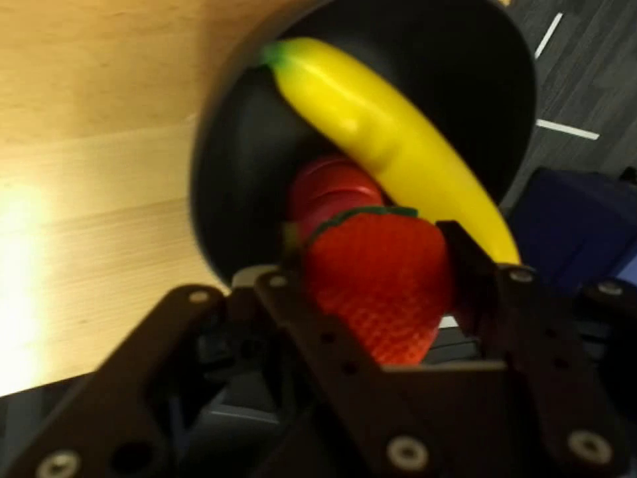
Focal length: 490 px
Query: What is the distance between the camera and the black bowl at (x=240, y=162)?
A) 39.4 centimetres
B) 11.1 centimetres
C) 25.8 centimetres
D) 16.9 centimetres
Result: C
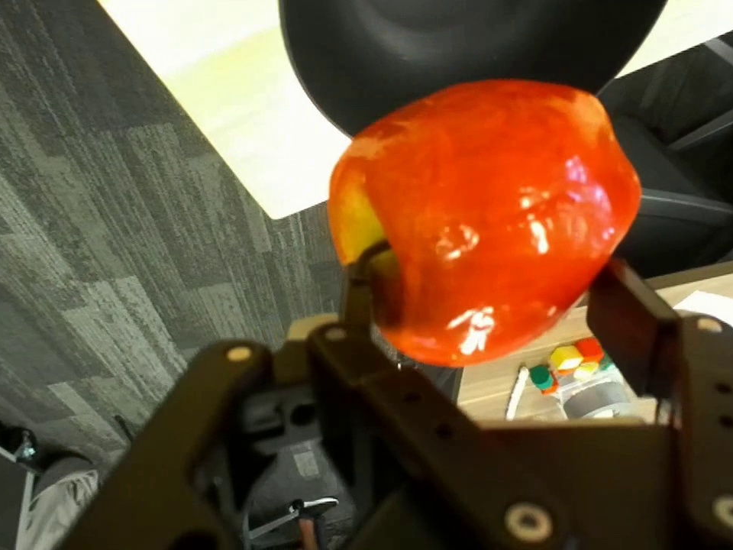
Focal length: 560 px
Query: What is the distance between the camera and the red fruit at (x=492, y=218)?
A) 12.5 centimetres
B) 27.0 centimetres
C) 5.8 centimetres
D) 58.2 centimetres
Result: A
